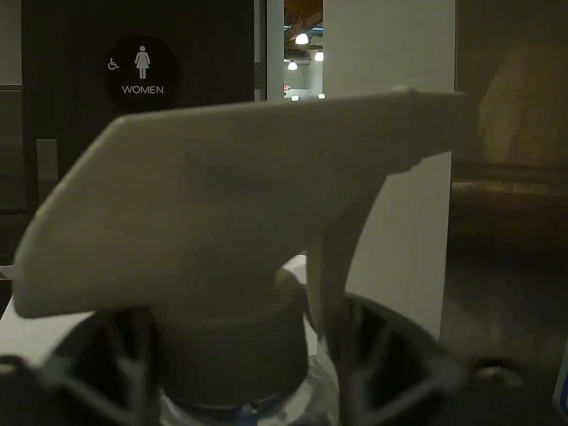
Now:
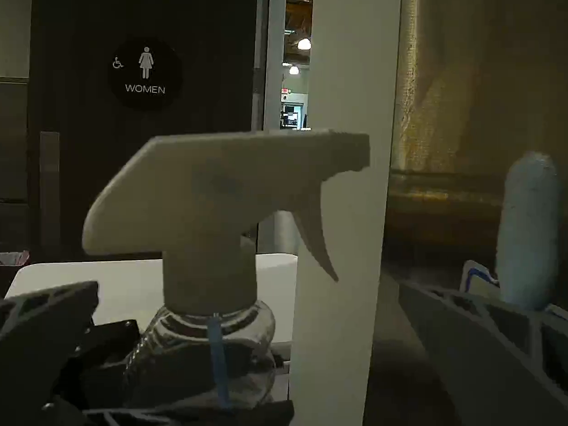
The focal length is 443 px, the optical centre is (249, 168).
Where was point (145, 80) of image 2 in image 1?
[142, 80]
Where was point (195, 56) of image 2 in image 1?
[192, 54]
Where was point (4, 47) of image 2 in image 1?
out of view
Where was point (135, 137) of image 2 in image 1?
hidden
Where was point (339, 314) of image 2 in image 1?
hidden
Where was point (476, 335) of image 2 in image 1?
on the gripper
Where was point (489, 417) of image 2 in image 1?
on the gripper
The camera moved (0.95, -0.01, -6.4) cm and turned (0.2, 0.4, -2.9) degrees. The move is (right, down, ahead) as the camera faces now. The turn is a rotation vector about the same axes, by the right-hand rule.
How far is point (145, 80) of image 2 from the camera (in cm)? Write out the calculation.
Match in image 1: (142, 80)
Lens distortion: small
With the camera's turn undone = (142, 80) rotated by (-0.2, -0.4, 2.9) degrees = (143, 76)
Disparity in y = 76 − 80 = -4 px, too small to triangulate
Estimated depth ≈ 178.2 cm
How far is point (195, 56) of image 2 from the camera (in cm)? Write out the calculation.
Match in image 1: (192, 54)
Lens distortion: small
With the camera's turn undone = (192, 54) rotated by (-0.2, -0.4, 2.9) degrees = (195, 53)
Disparity in y = 53 − 56 = -3 px, too small to triangulate
Estimated depth ≈ 182.8 cm
